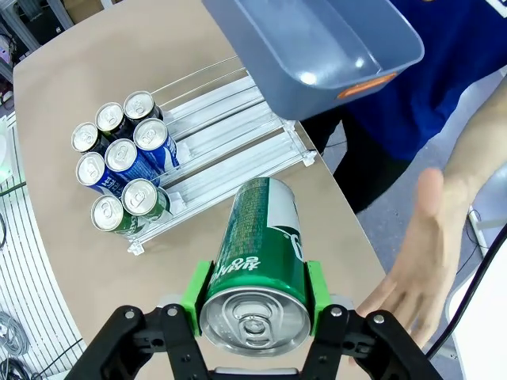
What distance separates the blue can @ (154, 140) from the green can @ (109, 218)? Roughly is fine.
128 mm
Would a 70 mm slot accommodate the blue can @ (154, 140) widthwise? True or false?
true
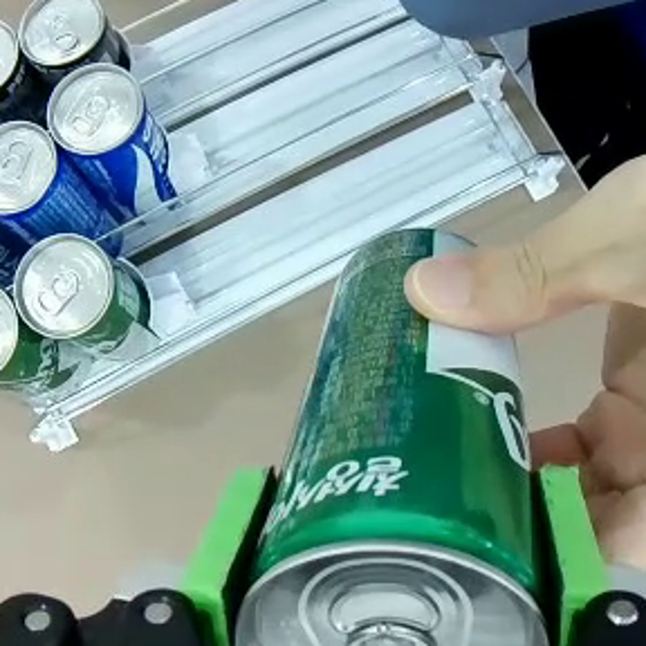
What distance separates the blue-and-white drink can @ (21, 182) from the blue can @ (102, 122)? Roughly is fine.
52 mm
